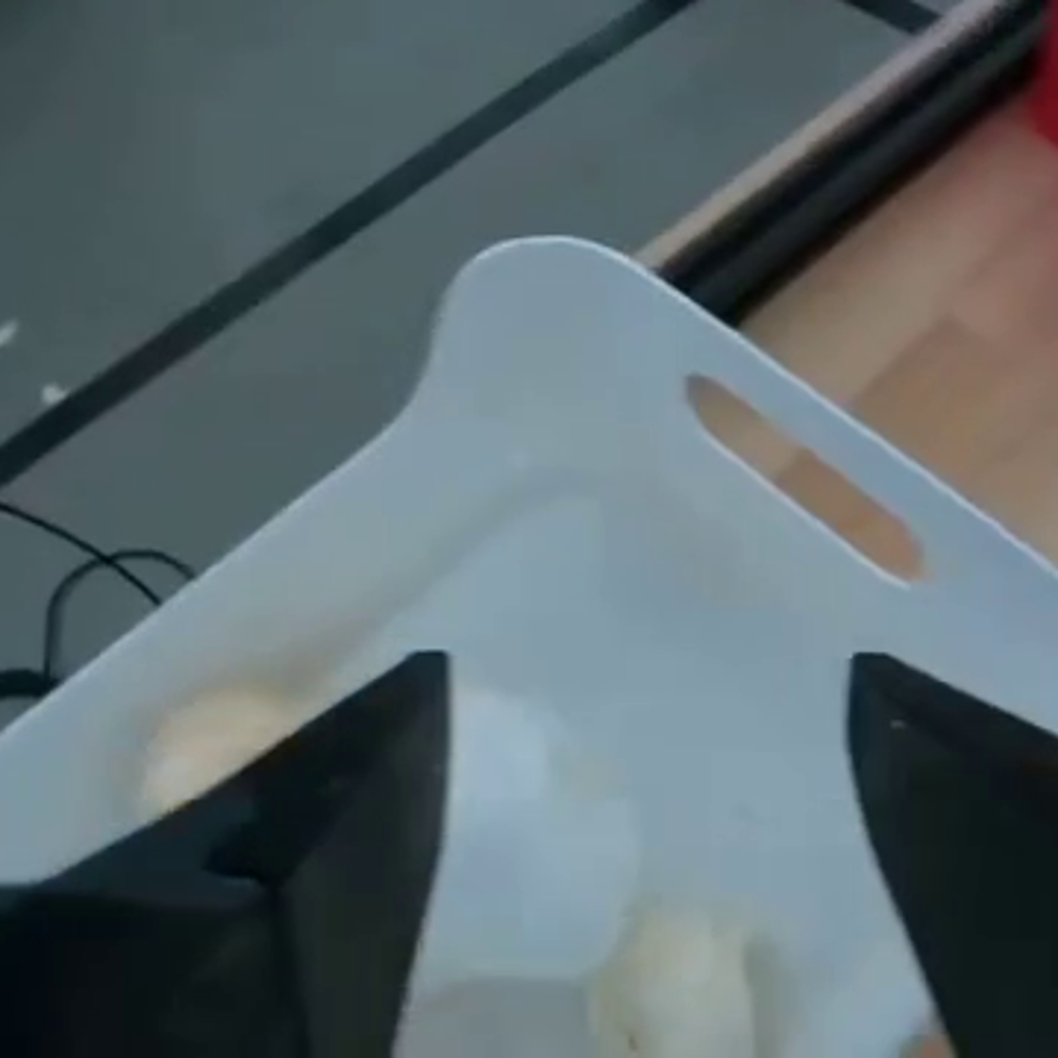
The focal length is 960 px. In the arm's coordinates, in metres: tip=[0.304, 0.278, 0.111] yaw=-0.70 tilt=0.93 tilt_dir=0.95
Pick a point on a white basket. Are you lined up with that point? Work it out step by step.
White basket: pixel (806, 633)
Going straight down, the gripper lands at: (682, 901)
Gap right in the image ≈ 0.031 m
Gap up in the image ≈ 0.053 m
Image right, in the arm's axes = (cos(yaw), sin(yaw)) = (cos(-0.70), sin(-0.70)) = (0.765, -0.644)
Image up, in the arm's axes = (-sin(yaw), cos(yaw)) = (0.644, 0.765)
Move = gap right * image right + gap up * image up = 0.031 * (0.765, -0.644) + 0.053 * (0.644, 0.765) = (0.058, 0.021) m
Goal = tip + move = (0.304, 0.278) + (0.058, 0.021) = (0.362, 0.299) m
Distance to move = sqrt(0.058^2 + 0.021^2) = 0.062 m
Lined up (within 0.02 m)? 0.062 >= 0.02, so no
